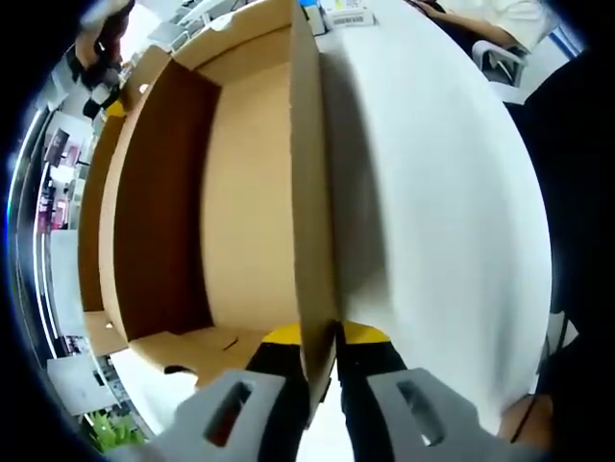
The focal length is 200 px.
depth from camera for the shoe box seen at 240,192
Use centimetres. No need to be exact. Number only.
17
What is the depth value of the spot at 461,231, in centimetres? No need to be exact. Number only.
13
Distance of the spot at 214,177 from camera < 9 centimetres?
No.
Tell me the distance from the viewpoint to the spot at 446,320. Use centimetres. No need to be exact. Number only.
13
